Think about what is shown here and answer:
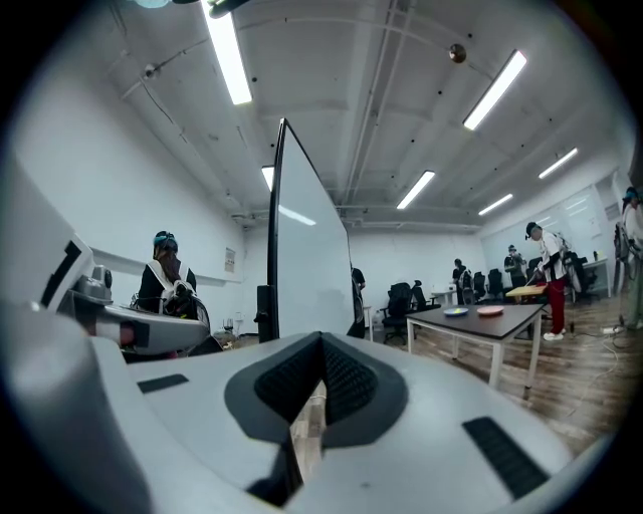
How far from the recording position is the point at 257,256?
158.23 inches

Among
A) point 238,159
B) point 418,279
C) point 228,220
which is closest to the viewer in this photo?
point 238,159

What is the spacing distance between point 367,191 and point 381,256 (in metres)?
1.763

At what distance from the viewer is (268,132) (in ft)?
6.012

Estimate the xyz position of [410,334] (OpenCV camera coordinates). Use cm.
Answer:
(103.3, 90.6, 154.6)

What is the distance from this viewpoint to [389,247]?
403.7cm

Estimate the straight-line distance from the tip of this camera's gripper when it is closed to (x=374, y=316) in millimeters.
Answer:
3982

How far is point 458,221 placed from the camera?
13.333ft

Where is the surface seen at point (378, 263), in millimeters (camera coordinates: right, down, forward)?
(1477, 137, 3934)

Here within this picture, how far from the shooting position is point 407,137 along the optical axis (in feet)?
6.774

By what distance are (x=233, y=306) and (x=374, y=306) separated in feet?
11.523

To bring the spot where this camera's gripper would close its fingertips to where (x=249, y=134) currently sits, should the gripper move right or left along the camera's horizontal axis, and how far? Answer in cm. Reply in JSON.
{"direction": "left", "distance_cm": 106.7}

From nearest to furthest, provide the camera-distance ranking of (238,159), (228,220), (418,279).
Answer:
(238,159) < (228,220) < (418,279)

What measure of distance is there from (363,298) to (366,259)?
3.386 ft

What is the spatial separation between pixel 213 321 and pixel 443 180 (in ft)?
20.694

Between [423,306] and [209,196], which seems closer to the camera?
[209,196]

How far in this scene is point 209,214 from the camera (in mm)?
2586

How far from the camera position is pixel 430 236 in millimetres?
4143

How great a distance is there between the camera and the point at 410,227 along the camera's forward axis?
419.0 centimetres

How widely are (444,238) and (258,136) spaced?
5.555 metres

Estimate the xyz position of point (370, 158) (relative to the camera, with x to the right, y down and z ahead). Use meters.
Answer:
(0.925, -1.978, 2.602)

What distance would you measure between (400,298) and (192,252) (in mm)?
3936

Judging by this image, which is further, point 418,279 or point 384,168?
point 418,279

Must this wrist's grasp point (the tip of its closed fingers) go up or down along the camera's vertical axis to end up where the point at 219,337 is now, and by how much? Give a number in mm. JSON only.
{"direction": "down", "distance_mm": 1495}

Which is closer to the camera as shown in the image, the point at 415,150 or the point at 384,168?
the point at 415,150

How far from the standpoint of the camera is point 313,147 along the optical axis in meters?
2.231

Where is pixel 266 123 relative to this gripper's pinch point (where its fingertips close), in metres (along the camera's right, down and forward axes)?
(-0.810, -2.006, 1.595)
